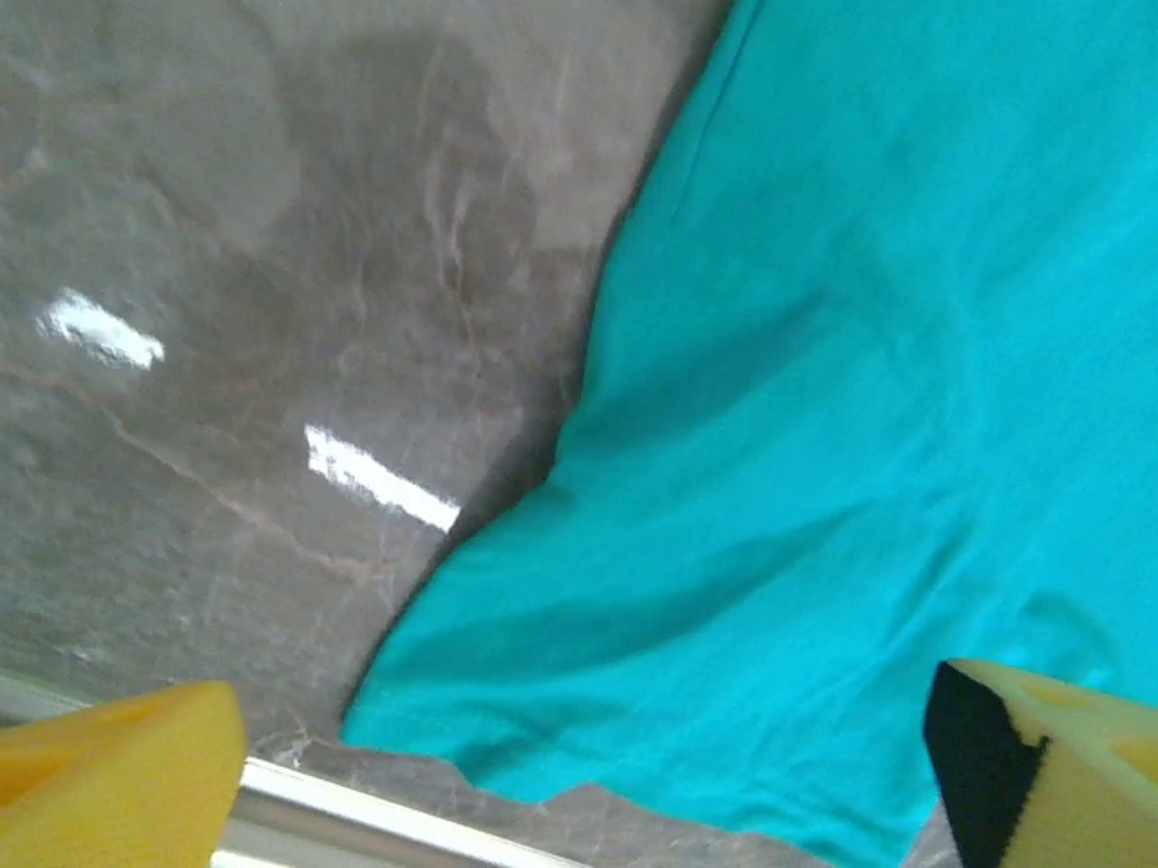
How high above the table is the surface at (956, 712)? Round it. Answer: Roughly 7 cm
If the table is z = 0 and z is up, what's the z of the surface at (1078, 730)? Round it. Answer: Roughly 9 cm
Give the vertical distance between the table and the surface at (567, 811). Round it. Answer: Roughly 0 cm
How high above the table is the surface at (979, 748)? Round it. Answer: Roughly 8 cm
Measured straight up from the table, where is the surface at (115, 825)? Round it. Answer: Roughly 7 cm
